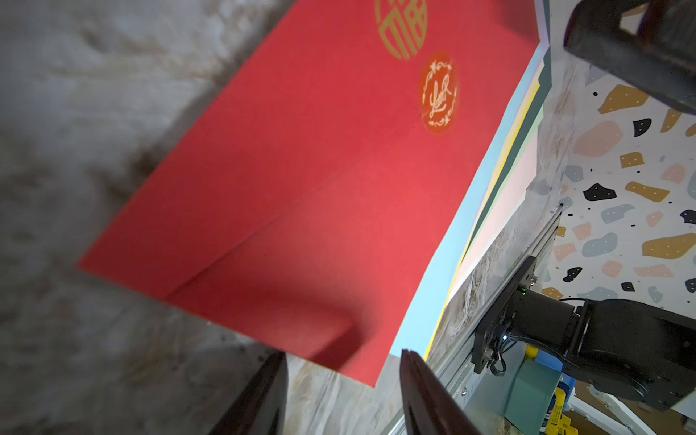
Tell me how far it is between pixel (487,123) and pixel (94,261). Use meters. -> approx. 0.177m
how far away is pixel (94,261) from the camera in this shot
Use meters. -> approx. 0.053m
Tell me which of pixel (317,65) and pixel (487,123) sits nearer to the lens. -> pixel (317,65)
Need the closer of pixel (622,260) and pixel (274,404) to the camera. -> pixel (274,404)
Estimate the true distance between pixel (290,197) and pixel (317,65). Use meters. -> approx. 0.037m
Say the depth of pixel (119,378). Use meters. -> approx. 0.062m
From pixel (119,378), how far is pixel (622,260)? Use meters. -> approx. 0.715m
